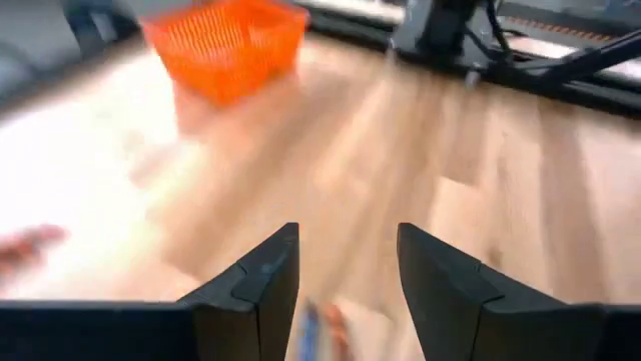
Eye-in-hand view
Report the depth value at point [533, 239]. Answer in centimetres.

About 25.8 centimetres.

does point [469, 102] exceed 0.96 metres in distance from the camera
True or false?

false

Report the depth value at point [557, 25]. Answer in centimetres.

About 283.4 centimetres.

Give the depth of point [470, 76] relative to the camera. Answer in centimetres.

It's roughly 40.5 centimetres from the lens.

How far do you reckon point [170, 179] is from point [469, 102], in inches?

Approximately 13.2 inches.

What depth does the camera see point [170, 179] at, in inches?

Its depth is about 10.7 inches.

